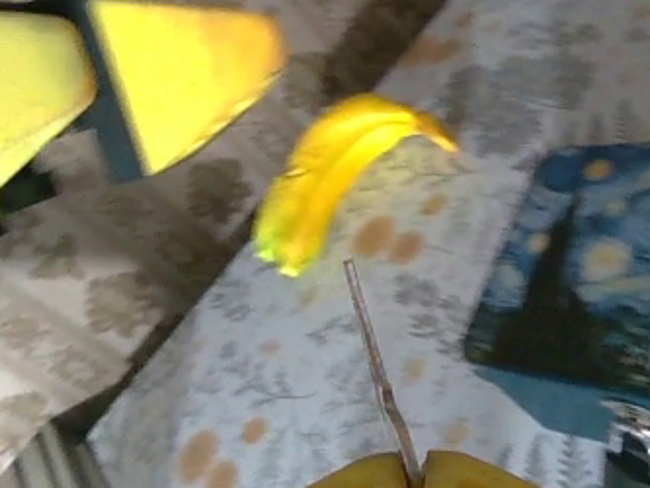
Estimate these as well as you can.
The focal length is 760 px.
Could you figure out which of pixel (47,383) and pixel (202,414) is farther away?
Pixel (47,383).
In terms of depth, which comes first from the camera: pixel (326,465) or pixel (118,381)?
Pixel (326,465).
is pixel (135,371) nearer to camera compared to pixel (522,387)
No.
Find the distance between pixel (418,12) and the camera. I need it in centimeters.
80.9 centimeters.
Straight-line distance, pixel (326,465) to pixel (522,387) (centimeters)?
17.4 centimeters.
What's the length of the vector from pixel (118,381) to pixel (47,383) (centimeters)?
6.4 centimeters.
